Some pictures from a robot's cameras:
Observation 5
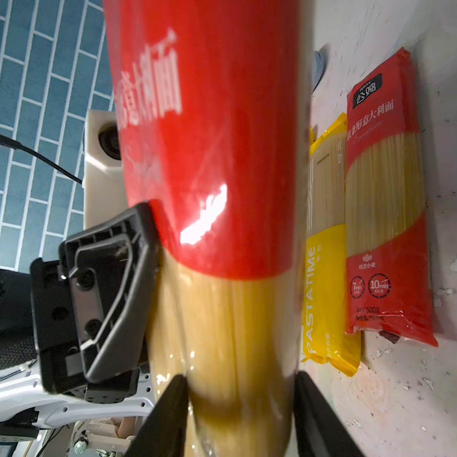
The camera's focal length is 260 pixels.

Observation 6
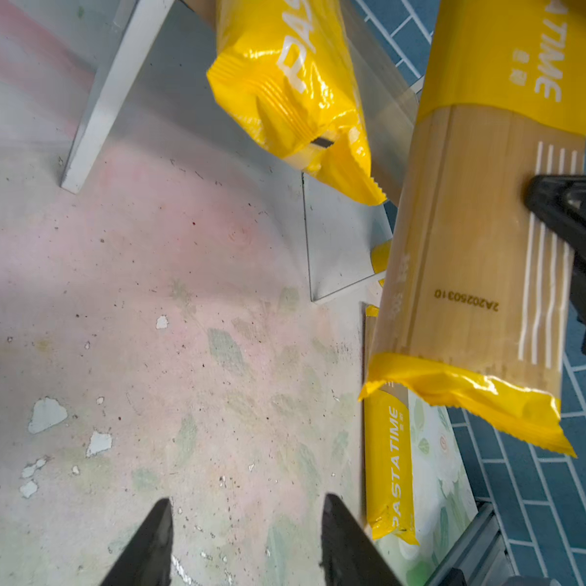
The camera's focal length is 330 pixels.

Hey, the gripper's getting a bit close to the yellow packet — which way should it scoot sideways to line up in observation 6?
Right
